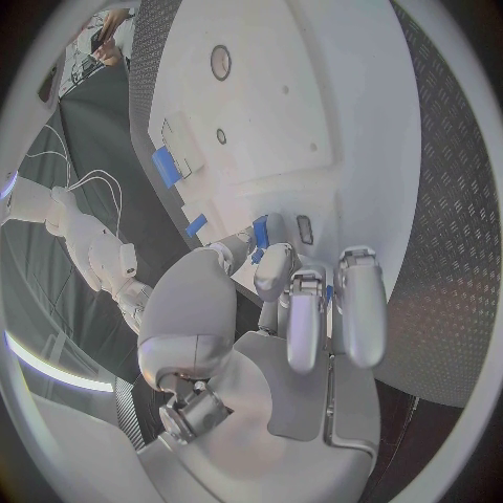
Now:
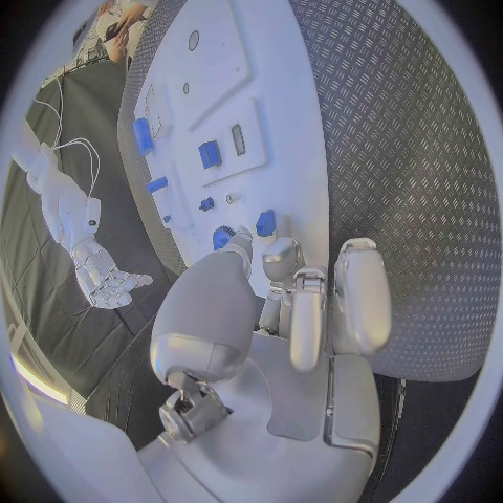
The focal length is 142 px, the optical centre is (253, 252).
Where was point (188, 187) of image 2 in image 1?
[232, 230]
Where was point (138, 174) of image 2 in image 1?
[165, 189]
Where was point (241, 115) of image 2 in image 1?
[313, 208]
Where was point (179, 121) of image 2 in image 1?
[214, 165]
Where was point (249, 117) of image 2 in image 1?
[324, 217]
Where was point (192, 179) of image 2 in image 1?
[238, 227]
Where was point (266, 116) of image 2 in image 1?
[344, 216]
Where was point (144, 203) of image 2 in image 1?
[175, 214]
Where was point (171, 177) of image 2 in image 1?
[211, 218]
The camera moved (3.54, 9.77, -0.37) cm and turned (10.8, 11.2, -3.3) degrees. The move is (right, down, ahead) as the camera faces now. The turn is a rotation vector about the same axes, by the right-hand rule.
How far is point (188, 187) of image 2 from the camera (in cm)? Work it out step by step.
Match in image 1: (232, 230)
Lens distortion: too large to triangulate
Depth ≈ 21.3 cm
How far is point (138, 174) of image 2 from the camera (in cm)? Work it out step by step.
Match in image 1: (165, 189)
Lens distortion: too large to triangulate
Depth ≈ 35.0 cm
